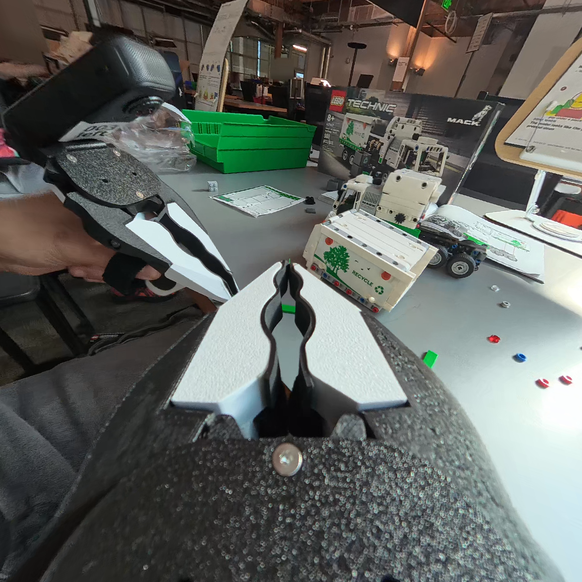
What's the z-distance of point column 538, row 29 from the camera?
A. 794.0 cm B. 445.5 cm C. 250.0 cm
B
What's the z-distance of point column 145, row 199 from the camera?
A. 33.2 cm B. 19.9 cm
B
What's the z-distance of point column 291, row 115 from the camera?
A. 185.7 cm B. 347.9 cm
B
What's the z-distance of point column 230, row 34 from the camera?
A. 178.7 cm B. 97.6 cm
B
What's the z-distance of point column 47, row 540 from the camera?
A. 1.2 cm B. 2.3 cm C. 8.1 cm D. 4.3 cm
D
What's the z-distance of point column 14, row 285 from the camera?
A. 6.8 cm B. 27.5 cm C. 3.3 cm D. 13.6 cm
B
